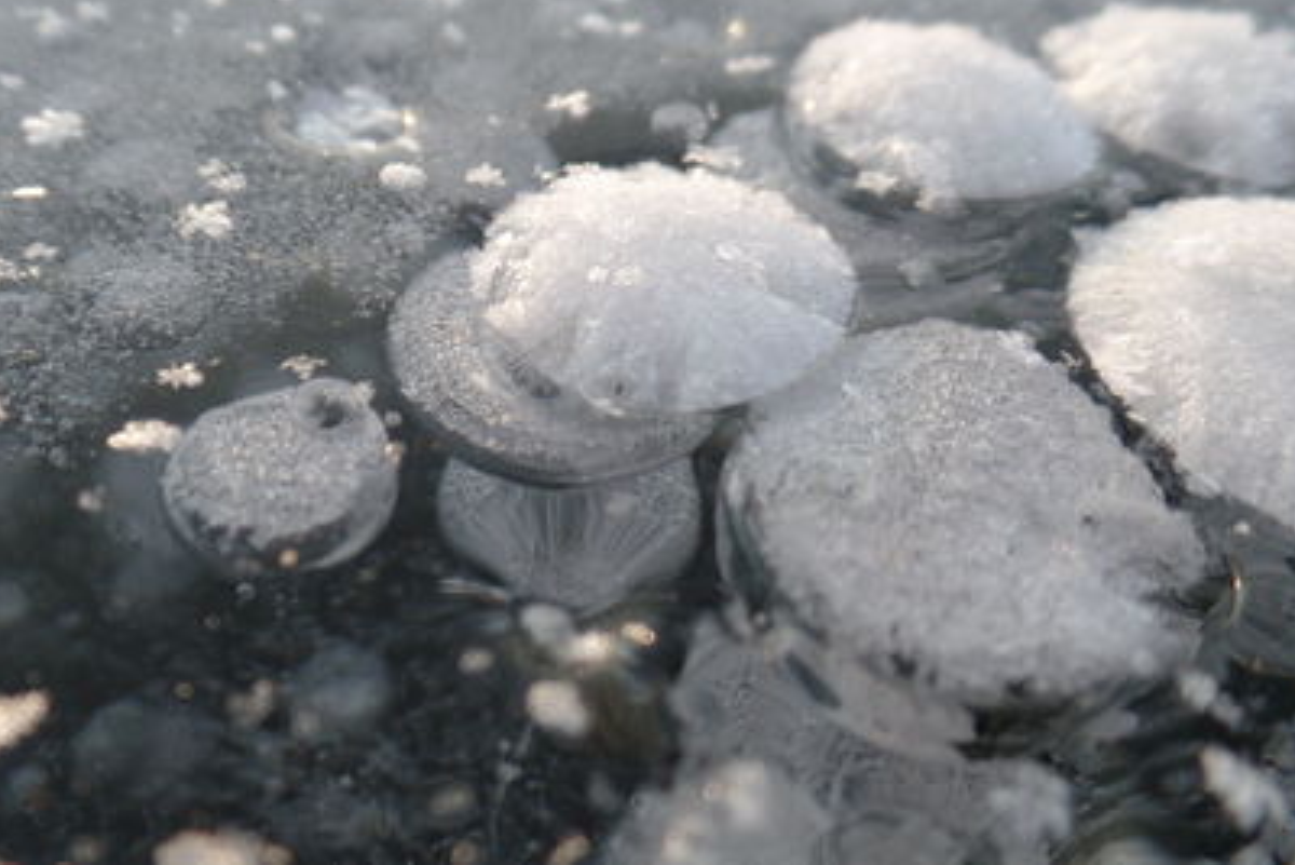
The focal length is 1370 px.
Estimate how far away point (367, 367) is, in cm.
24.7
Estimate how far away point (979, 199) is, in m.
0.28
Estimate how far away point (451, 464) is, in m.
0.23
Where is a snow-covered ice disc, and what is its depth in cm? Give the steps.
Location: (956, 526)
Endpoints: (743, 438), (1186, 623)
Span in the image = √((1186 − 743)² + (623 − 438)²) = 480 px
True span ≈ 7.5 cm
Distance from the camera = focal length × true span / span in the image = 1370 × 7.5 / 480 = 21.4 cm
